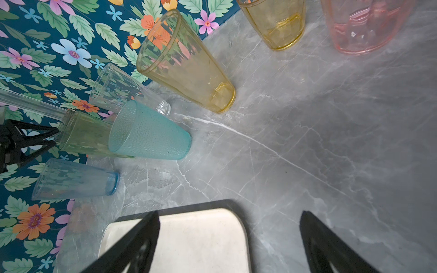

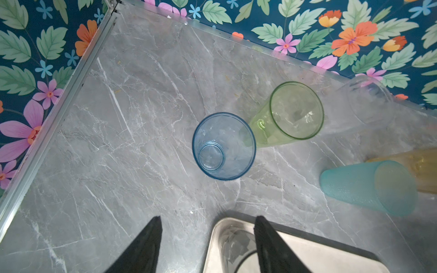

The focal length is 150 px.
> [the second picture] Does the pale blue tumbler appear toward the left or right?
right
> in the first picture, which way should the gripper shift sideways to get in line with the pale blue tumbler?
left
